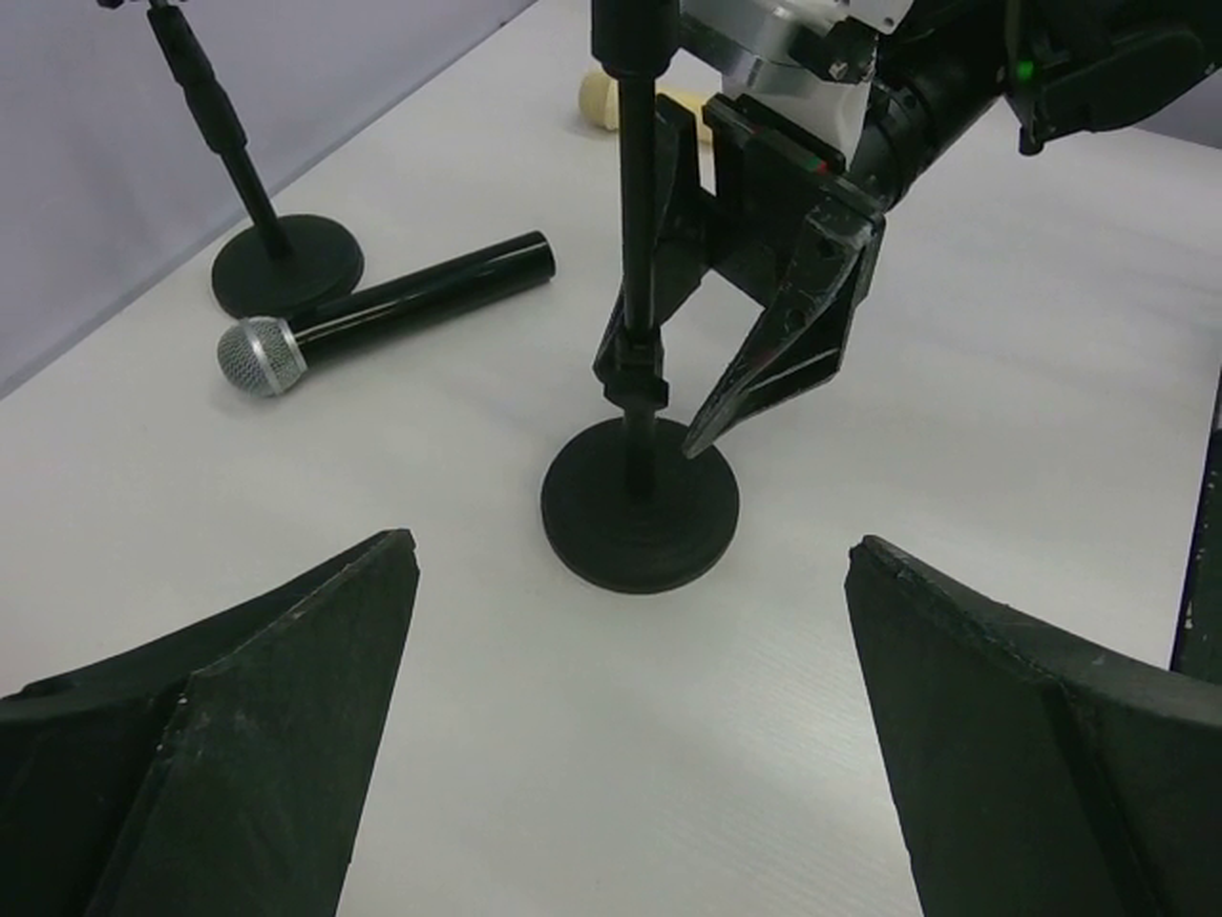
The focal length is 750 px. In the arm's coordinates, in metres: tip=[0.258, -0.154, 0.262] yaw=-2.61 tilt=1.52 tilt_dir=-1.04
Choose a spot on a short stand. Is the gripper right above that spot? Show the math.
Short stand: at (638, 545)
Going straight down, the gripper lands at: (656, 819)
Error right in the picture ≈ -0.007 m
Error up in the picture ≈ 0.136 m
Picture right, in the arm's axes = (cos(yaw), sin(yaw)) = (cos(-2.61), sin(-2.61)) = (-0.862, -0.507)
Picture up, in the arm's axes = (-sin(yaw), cos(yaw)) = (0.507, -0.862)
Move = error right · picture right + error up · picture up = -0.007 · (-0.862, -0.507) + 0.136 · (0.507, -0.862) = (0.075, -0.114) m
Goal = tip + move = (0.258, -0.154) + (0.075, -0.114) = (0.333, -0.268) m
Length of the move = √(0.075² + (-0.114)²) = 0.136 m
Lined up (within 0.02 m)? 0.136 ≥ 0.02, so no
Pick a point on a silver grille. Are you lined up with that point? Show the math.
Silver grille: at (260, 362)
Going straight down, the gripper lands at: (656, 819)
Error right in the picture ≈ -0.238 m
Error up in the picture ≈ 0.248 m
Picture right, in the arm's axes = (cos(yaw), sin(yaw)) = (cos(-2.61), sin(-2.61)) = (-0.862, -0.507)
Picture up, in the arm's axes = (-sin(yaw), cos(yaw)) = (0.507, -0.862)
Move = error right · picture right + error up · picture up = -0.238 · (-0.862, -0.507) + 0.248 · (0.507, -0.862) = (0.331, -0.093) m
Goal = tip + move = (0.258, -0.154) + (0.331, -0.093) = (0.589, -0.247) m
Length of the move = √(0.331² + (-0.093)²) = 0.344 m
Lined up (within 0.02 m)? 0.344 ≥ 0.02, so no
